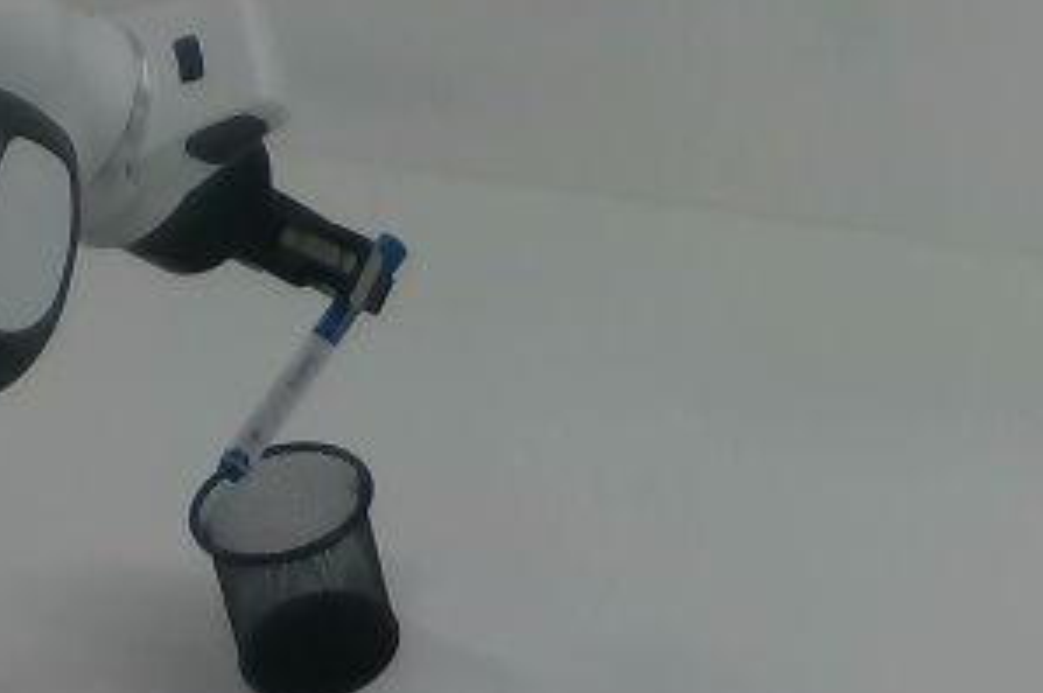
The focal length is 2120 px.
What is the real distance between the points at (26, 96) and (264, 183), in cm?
15.0
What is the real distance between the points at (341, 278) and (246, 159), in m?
0.07
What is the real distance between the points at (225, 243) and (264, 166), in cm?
3.8
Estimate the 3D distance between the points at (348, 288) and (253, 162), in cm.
7.1
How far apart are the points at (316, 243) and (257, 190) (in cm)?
3.9
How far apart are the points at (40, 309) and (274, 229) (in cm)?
16.9
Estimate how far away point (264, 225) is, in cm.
92.3
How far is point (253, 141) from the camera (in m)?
0.92
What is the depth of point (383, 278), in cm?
102.3
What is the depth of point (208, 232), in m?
0.90
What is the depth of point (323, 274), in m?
0.95
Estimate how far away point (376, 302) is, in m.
1.02
